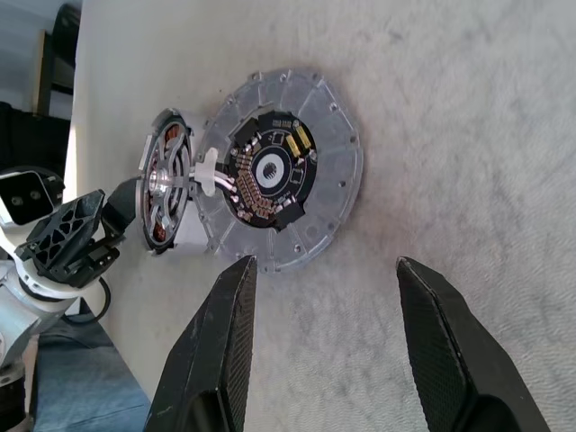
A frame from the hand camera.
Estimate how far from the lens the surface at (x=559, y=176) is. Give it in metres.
0.105 metres.
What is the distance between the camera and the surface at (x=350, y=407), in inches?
6.1 inches.
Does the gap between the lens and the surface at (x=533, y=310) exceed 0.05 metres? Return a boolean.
True
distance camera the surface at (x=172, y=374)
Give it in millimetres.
63 millimetres.
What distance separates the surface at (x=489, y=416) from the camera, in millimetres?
60 millimetres.
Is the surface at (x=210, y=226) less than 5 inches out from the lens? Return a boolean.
False
